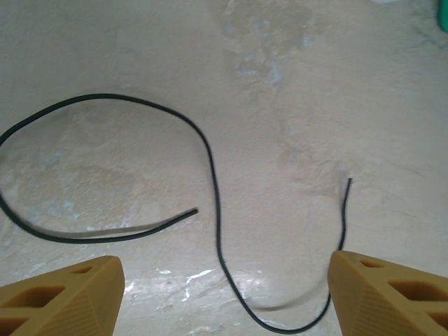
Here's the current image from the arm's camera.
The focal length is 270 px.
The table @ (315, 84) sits 234 mm from the camera.
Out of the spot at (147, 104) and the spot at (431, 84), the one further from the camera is the spot at (431, 84).
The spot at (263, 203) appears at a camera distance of 221 mm.
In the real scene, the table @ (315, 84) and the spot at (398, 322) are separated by 209 mm, point to point.
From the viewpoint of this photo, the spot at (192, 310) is 204 mm away.
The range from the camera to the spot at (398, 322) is 59 mm.
